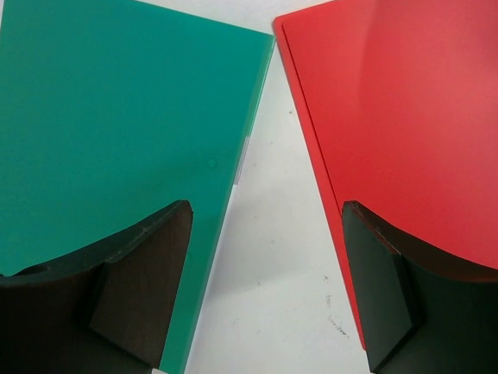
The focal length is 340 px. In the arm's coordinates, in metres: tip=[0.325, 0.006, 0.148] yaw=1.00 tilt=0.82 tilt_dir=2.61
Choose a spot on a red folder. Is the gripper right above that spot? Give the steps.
Red folder: at (420, 73)
Spot straight below the gripper: (280, 178)
Offset right in the picture ~ 0.117 m
Offset up in the picture ~ 0.087 m
Picture right, in the arm's axes = (cos(yaw), sin(yaw)) = (cos(1.00), sin(1.00)) = (0.540, 0.841)
Picture up, in the arm's axes = (-sin(yaw), cos(yaw)) = (-0.841, 0.540)
Move = offset right * picture right + offset up * picture up = 0.117 * (0.540, 0.841) + 0.087 * (-0.841, 0.540) = (-0.010, 0.145) m
New position = tip + move = (0.325, 0.006) + (-0.010, 0.145) = (0.315, 0.151) m
Length of the move = sqrt((-0.010)**2 + 0.145**2) = 0.145 m
Lined up (within 0.02 m)? 0.145 >= 0.02, so no
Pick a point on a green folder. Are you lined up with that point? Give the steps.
Green folder: at (129, 98)
Spot straight below the gripper: (280, 178)
Offset right in the picture ~ -0.126 m
Offset up in the picture ~ 0.071 m
Picture right, in the arm's axes = (cos(yaw), sin(yaw)) = (cos(1.00), sin(1.00)) = (0.540, 0.841)
Picture up, in the arm's axes = (-sin(yaw), cos(yaw)) = (-0.841, 0.540)
Move = offset right * picture right + offset up * picture up = -0.126 * (0.540, 0.841) + 0.071 * (-0.841, 0.540) = (-0.128, -0.068) m
New position = tip + move = (0.325, 0.006) + (-0.128, -0.068) = (0.197, -0.062) m
Length of the move = sqrt((-0.128)**2 + (-0.068)**2) = 0.145 m
Lined up (within 0.02 m)? 0.145 >= 0.02, so no
